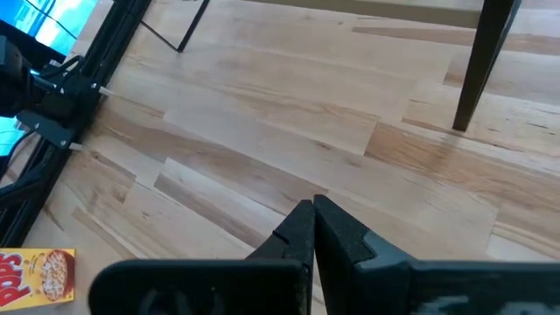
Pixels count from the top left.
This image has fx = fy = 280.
1. How do point x=504, y=253 and point x=362, y=34 compare, which is closer to the camera?
Point x=504, y=253
2. Which has the lower depth value, point x=542, y=65 or point x=185, y=240?
Point x=542, y=65
3. Any idea how far point x=362, y=34 is from point x=185, y=240 (m)?
About 0.321 metres
